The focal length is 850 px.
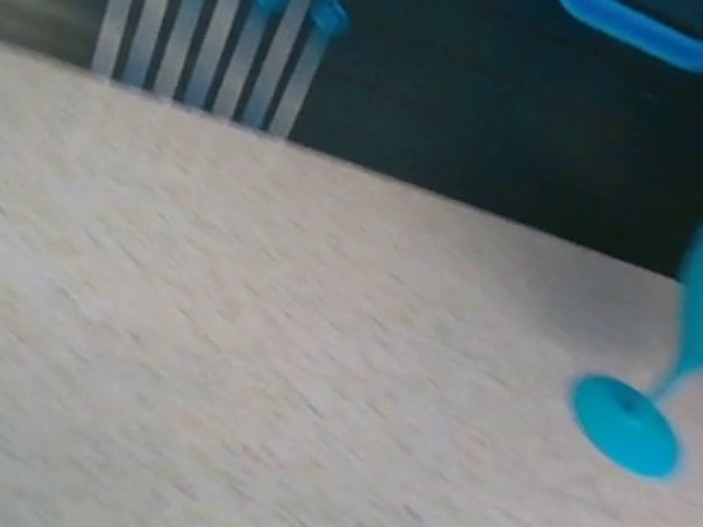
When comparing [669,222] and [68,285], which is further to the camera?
[669,222]

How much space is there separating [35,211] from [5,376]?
10.3 centimetres

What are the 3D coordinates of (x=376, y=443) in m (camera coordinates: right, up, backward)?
(0.011, -0.082, -0.379)

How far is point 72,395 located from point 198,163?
0.629 feet

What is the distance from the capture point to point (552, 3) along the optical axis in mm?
508

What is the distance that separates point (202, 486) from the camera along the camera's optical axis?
1.054 feet

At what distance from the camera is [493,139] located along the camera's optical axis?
1.844 ft

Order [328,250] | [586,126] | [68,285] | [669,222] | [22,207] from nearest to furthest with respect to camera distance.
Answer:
[68,285], [22,207], [328,250], [586,126], [669,222]

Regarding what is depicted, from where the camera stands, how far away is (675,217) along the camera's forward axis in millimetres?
616

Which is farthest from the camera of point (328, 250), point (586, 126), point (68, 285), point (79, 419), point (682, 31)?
point (586, 126)

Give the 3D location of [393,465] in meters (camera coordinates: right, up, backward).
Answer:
(0.019, -0.091, -0.373)

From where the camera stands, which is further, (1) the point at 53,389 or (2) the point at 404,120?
(2) the point at 404,120

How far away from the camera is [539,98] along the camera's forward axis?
1.795 feet

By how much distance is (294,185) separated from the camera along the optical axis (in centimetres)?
51.1

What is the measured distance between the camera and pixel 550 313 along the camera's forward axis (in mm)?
528

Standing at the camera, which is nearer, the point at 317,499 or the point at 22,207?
the point at 317,499

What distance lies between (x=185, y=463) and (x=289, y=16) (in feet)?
0.92

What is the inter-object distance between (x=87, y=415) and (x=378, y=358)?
0.15m

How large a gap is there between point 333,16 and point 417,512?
0.955 feet

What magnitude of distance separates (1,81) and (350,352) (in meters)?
0.24

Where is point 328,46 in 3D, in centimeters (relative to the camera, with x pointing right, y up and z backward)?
(-1.3, 12.7, -51.3)

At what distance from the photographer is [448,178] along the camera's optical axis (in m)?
0.58

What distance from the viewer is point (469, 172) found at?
1.889 feet
